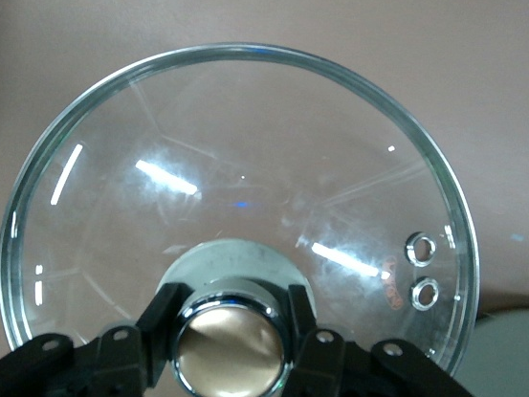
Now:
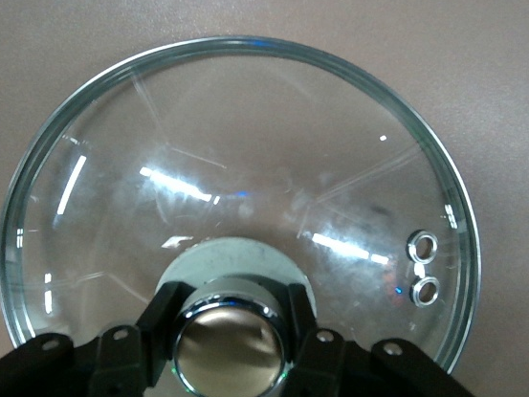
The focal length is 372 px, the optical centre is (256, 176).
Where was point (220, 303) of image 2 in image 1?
moved
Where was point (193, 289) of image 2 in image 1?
moved
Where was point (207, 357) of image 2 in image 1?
moved
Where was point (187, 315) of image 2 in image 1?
moved
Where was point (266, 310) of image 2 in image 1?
moved
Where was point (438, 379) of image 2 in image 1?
on the gripper
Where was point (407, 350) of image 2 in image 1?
on the gripper
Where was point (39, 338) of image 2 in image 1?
on the gripper
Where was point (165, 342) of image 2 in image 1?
on the gripper
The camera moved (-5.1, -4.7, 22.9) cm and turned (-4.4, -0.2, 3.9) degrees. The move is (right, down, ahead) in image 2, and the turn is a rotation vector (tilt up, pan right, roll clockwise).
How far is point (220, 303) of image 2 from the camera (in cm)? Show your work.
Match in image 1: it moved, so can't triangulate
Depth by eye ≈ 12.5 cm
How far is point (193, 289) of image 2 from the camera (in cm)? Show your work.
Match in image 1: it moved, so can't triangulate
Depth by eye ≈ 14.5 cm
